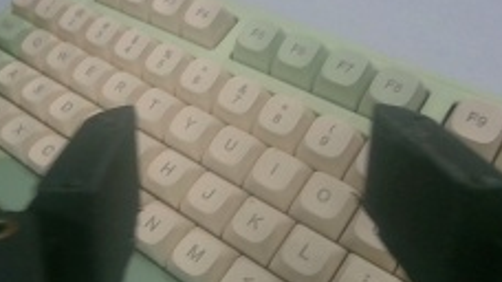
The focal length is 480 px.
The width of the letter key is 0.6 inches.
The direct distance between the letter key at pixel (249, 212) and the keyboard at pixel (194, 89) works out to 2.2 inches.
